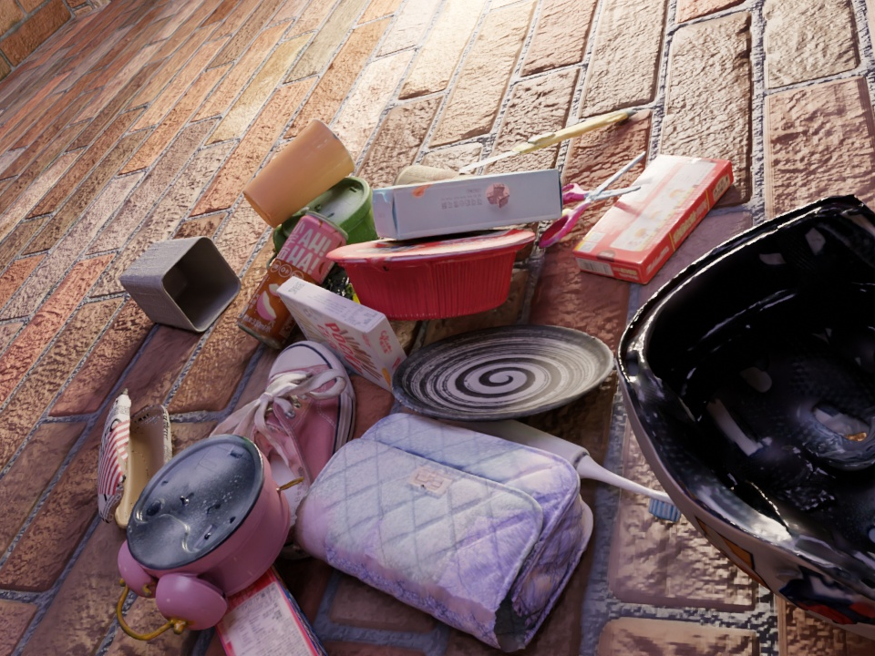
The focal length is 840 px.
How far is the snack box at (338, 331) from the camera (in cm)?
80.2
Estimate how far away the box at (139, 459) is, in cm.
83.8
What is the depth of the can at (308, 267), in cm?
90.4
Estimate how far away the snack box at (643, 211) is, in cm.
77.4
